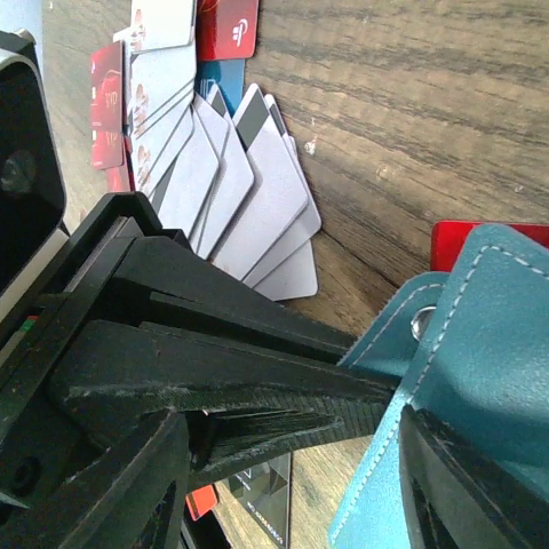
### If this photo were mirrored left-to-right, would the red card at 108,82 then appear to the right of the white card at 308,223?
yes

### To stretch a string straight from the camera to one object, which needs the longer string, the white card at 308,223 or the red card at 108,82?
the red card

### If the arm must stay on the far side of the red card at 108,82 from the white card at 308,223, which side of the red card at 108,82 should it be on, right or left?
left

